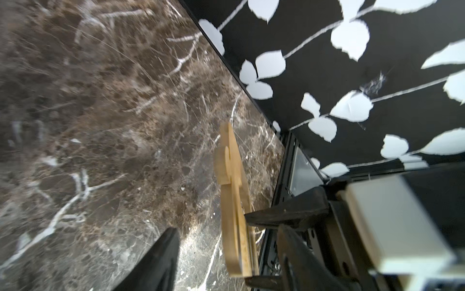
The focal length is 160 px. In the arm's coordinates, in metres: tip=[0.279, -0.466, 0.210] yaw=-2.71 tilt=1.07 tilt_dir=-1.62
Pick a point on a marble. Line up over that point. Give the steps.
Marble: at (120, 91)
Spot straight below the gripper: (228, 233)
Offset right in the image ≈ -0.067 m
Offset up in the image ≈ 0.178 m
Image right, in the arm's axes = (cos(yaw), sin(yaw)) = (cos(-2.71), sin(-2.71)) = (-0.908, -0.418)
Image up, in the arm's axes = (-sin(yaw), cos(yaw)) = (0.418, -0.908)
Move = offset right × image right + offset up × image up = -0.067 × (-0.908, -0.418) + 0.178 × (0.418, -0.908) = (0.135, -0.134) m
Target = tip + move = (0.279, -0.466) + (0.135, -0.134) = (0.414, -0.600) m
Length of the move = √(0.135² + (-0.134)²) = 0.190 m
Lined up already (within 0.02 m)? 0.190 ≥ 0.02, so no
